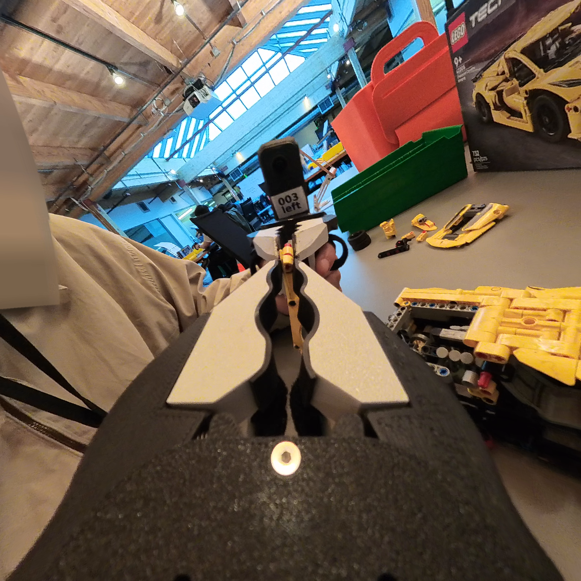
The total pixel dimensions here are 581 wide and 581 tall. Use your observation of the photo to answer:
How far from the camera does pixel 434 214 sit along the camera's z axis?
0.468 meters

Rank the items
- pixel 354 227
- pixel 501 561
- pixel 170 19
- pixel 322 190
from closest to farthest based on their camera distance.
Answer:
1. pixel 501 561
2. pixel 354 227
3. pixel 322 190
4. pixel 170 19

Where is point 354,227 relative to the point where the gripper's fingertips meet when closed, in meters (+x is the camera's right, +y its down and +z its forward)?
(0.156, -0.138, 0.442)

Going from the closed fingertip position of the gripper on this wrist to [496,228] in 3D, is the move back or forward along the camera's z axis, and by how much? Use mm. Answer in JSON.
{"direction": "forward", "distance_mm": 180}

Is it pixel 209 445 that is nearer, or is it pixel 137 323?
pixel 209 445

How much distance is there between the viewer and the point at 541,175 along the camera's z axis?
37.1 cm

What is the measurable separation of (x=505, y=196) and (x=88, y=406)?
0.637m

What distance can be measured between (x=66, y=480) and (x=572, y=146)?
0.711m

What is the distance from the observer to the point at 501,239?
0.311 meters

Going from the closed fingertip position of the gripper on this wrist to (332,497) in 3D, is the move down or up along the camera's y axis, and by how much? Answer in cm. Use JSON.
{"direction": "down", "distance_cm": 5.3}

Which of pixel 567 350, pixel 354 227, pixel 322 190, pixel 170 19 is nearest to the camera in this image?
pixel 567 350

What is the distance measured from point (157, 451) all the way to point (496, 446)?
20.4 cm

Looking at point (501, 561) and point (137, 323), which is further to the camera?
point (137, 323)

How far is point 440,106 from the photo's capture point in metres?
0.640

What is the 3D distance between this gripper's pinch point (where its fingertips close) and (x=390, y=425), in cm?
10.8

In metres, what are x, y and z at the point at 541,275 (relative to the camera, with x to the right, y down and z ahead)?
(0.246, -0.014, 0.239)

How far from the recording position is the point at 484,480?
0.050m

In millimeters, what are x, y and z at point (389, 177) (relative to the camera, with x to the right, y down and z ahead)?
(213, -243, 525)

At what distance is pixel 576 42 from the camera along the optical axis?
272 mm

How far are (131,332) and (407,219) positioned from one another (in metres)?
0.551

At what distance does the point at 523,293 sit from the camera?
15.5 cm

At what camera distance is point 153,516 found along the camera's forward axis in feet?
0.138

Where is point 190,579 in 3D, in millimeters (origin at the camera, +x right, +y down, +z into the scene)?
(-15, 44, 37)

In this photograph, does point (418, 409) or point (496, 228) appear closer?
point (418, 409)

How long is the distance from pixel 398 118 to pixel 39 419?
2.948 ft

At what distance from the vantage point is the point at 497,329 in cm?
14.6

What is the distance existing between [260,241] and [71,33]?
4614 millimetres
